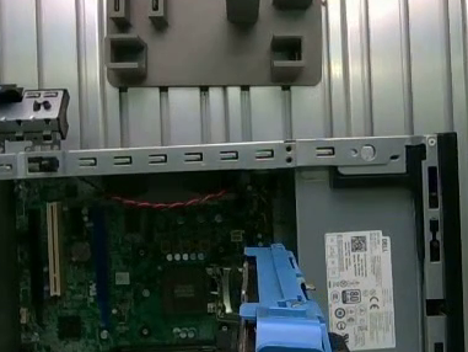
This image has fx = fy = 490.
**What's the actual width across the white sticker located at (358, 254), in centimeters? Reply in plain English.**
The span of the white sticker located at (358, 254) from edge to edge is 4.2 centimeters.

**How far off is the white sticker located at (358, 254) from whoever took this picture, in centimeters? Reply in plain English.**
The z-distance from the camera to the white sticker located at (358, 254) is 31.6 centimeters.

